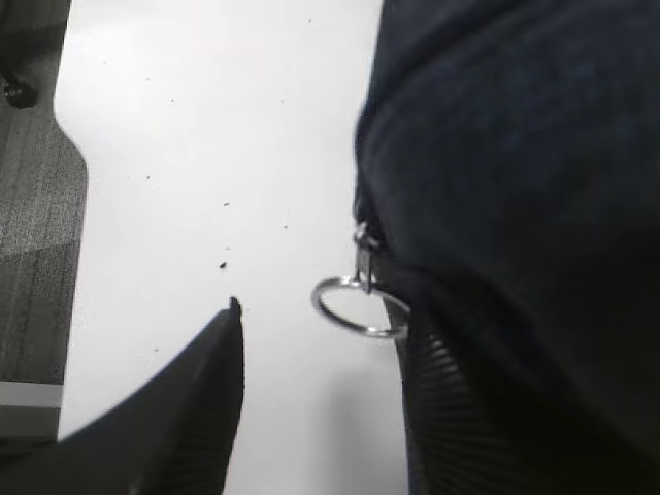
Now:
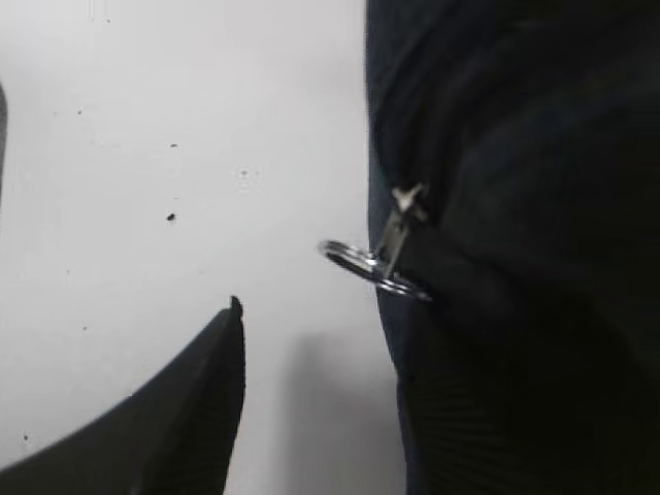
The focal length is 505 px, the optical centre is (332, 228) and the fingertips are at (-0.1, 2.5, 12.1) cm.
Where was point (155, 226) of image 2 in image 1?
[208, 273]
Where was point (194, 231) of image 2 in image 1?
[241, 277]
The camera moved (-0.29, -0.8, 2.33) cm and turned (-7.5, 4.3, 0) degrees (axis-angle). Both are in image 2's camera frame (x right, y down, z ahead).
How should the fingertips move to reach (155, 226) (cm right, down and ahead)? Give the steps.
Same point in image 1: (208, 273)
Lens distortion: small
Corrected for the turn = (208, 273) rotated by (7.5, -4.3, 0) degrees = (167, 207)
Parallax in y = 207 - 226 = -19 px
Pixels from centre = 207 - 228 = -21 px
Depth = (focal length × move down - pixels from centre × move ahead) / parallax = (505 × (-0.8) - (-21) × 2.33) / (-19) = (-404 - (-48.93)) / (-19) = -355.07 / (-19) = 18.7 cm
Right of the camera = (x - centre x) × depth / focal length = (155 - 332) × 18.7 / 505 = -6.6 cm
Down from the camera = (y - centre y) × depth / focal length = (226 - 228) × 18.7 / 505 = -0.1 cm
From the fingertips = (right, down, depth) - fingertips = (-6.6, -0.1, 18.7) - (-0.1, 2.5, 12.1) = (-6.5, -2.6, 6.6) cm
Would closing now pinch that exact spot? no
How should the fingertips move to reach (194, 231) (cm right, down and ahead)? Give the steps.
Same point in image 1: (241, 277)
Lens distortion: small
Corrected for the turn = (241, 277) rotated by (7.5, -4.3, 0) degrees = (202, 211)
Parallax in y = 211 - 231 = -20 px
Pixels from centre = 211 - 228 = -17 px
Depth = (focal length × move down - pixels from centre × move ahead) / parallax = (505 × (-0.8) - (-17) × 2.33) / (-20) = (-404 - (-39.61)) / (-20) = -364.39 / (-20) = 18.2 cm
Right of the camera = (x - centre x) × depth / focal length = (194 - 332) × 18.2 / 505 = -5.0 cm
Down from the camera = (y - centre y) × depth / focal length = (231 - 228) × 18.2 / 505 = 0.1 cm
From the fingertips = (right, down, depth) - fingertips = (-5.0, 0.1, 18.2) - (-0.1, 2.5, 12.1) = (-4.9, -2.4, 6.1) cm
Would closing now pinch that exact spot? no
